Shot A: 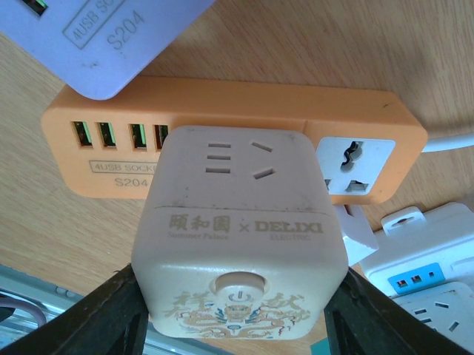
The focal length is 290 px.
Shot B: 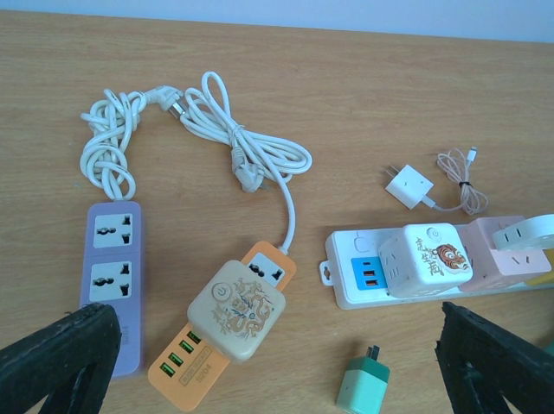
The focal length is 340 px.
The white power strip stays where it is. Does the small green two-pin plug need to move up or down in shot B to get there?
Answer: up
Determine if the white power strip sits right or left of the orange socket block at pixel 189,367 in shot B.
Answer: right
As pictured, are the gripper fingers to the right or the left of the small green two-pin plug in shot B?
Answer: left
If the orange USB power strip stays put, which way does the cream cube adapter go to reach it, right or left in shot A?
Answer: left
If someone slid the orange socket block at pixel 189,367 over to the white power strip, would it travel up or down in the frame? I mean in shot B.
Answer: up
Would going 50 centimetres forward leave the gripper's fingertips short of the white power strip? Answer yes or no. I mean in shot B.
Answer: no
